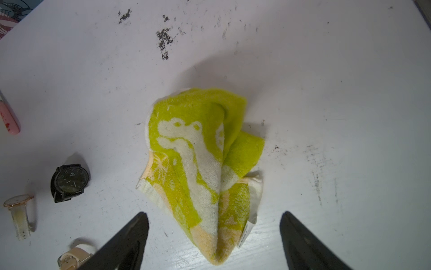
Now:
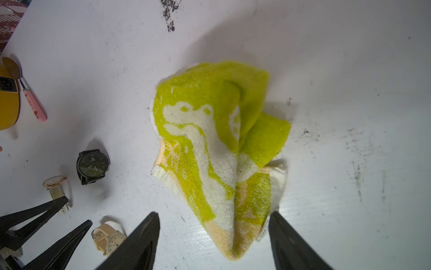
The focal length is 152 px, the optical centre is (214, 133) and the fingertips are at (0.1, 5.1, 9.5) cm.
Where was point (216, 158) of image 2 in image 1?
[204, 166]
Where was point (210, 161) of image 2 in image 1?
[199, 169]
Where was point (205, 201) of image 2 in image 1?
[192, 207]
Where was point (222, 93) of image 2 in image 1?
[210, 112]
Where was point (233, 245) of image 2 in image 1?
[216, 250]
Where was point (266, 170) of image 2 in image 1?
[245, 181]
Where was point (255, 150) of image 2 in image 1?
[236, 162]
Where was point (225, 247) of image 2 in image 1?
[210, 251]
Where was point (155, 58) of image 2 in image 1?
[149, 80]
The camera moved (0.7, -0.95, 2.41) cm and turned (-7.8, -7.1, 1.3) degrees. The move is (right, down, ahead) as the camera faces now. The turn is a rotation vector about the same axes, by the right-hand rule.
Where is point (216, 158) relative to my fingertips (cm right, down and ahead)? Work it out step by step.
Match in image 1: (204, 166)
Lens distortion: small
Without the rotation = (204, 166) rotated by (7.8, 7.1, -1.3) degrees = (223, 145)
Shift in y = 145 − 158 = -13 px
Pixels from centre = 145 − 133 = 12 px
Depth = (focal length × move down − pixels from centre × move ahead) ÷ shift = (152 × (-0.95) − 12 × 2.41) ÷ (-13) = (-144.4 − 28.92) ÷ (-13) = -173.32 ÷ (-13) = 13.3 cm
Right of the camera = (x − centre x) × depth ÷ focal length = (216 − 214) × 13.3 ÷ 152 = 0.2 cm
Down from the camera = (y − centre y) × depth ÷ focal length = (158 − 133) × 13.3 ÷ 152 = 2.2 cm
From the fingertips = (right, down, depth) − fingertips = (0.2, 2.2, 13.3) − (0.1, 5.1, 9.5) = (0.1, -2.9, 3.8) cm
Between the fingers? no
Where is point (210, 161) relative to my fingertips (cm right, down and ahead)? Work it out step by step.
Match in image 1: (199, 169)
Lens distortion: small
Without the rotation = (199, 169) rotated by (7.8, 7.1, -1.3) degrees = (219, 148)
Shift in y = 148 − 161 = -13 px
Pixels from centre = 148 − 133 = 15 px
Depth = (focal length × move down − pixels from centre × move ahead) ÷ shift = (152 × (-0.95) − 15 × 2.41) ÷ (-13) = (-144.4 − 36.15) ÷ (-13) = -180.55 ÷ (-13) = 13.9 cm
Right of the camera ≈ -0.3 cm
Down from the camera ≈ 2.4 cm
From the fingertips = (right, down, depth) − fingertips = (-0.3, 2.4, 13.9) − (0.1, 5.1, 9.5) = (-0.4, -2.7, 4.4) cm
Between the fingers? no
